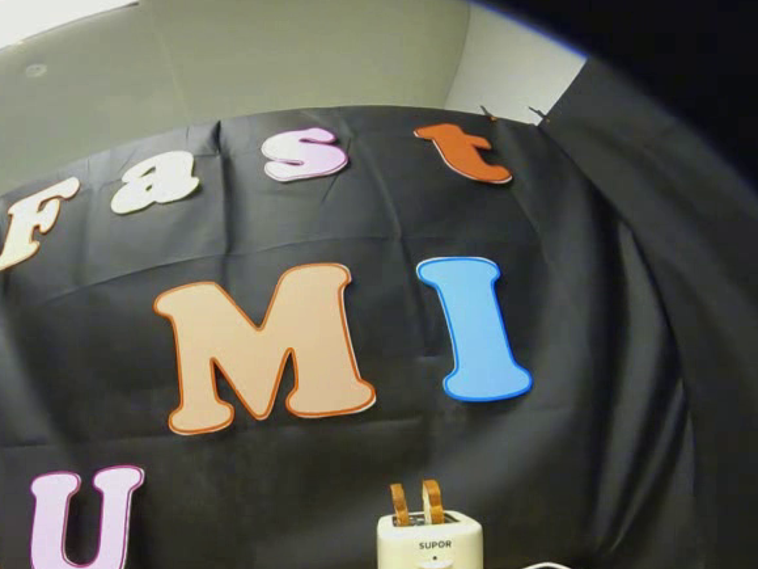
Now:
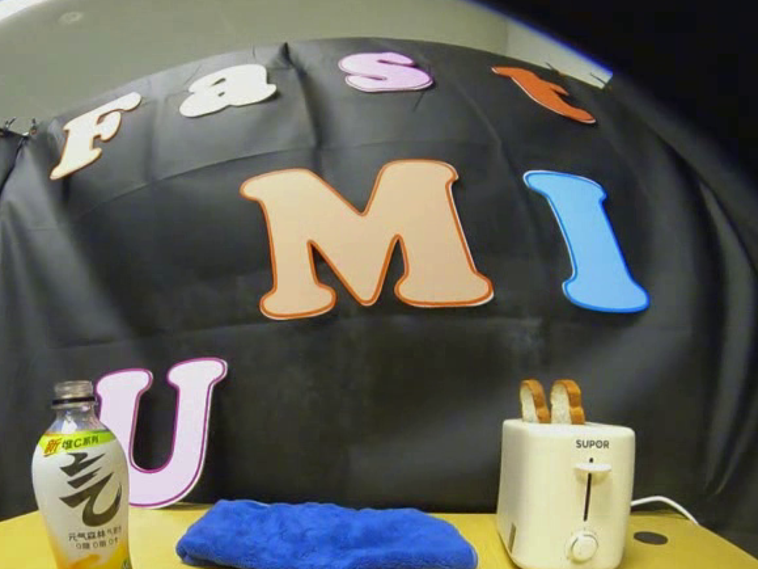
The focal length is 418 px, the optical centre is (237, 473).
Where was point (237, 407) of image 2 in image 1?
[154, 510]
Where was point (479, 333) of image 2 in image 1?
[364, 435]
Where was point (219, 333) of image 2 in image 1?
[136, 443]
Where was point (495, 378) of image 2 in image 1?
[380, 474]
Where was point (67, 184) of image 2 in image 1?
[7, 278]
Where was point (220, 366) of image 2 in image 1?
[138, 473]
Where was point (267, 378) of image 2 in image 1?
[178, 484]
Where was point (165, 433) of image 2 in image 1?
[92, 532]
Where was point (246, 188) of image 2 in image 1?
[159, 303]
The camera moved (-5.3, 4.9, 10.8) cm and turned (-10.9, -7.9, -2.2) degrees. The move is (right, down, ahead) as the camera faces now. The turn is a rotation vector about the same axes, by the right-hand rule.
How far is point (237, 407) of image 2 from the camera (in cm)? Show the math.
Match in image 1: (154, 510)
Lens distortion: too large to triangulate
Depth: about 71.5 cm
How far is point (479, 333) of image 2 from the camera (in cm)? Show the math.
Match in image 1: (364, 435)
Lens distortion: too large to triangulate
Depth: about 51.4 cm
